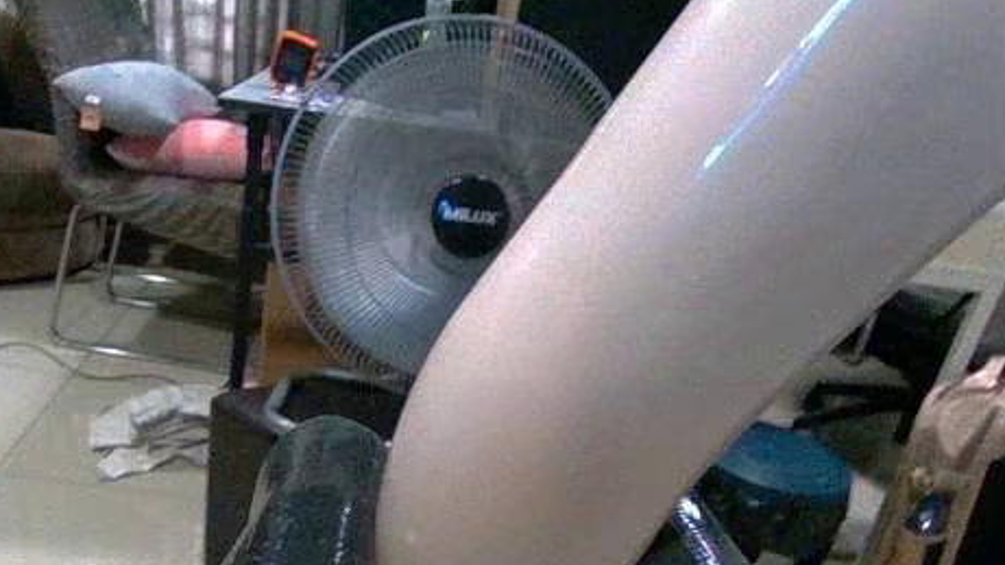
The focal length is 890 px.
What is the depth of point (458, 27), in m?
0.972
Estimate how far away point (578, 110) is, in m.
1.017
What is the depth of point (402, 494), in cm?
7.2
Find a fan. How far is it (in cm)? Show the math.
Pixel: (424, 147)
Endpoints: (303, 313), (512, 25)
Span in the image = √((512 − 303)² + (313 − 25)²) = 356 px
Real span ≈ 39.7 cm
Distance from the camera = focal length × real span / span in the image = 890 × 39.7 / 356 = 99.2 cm
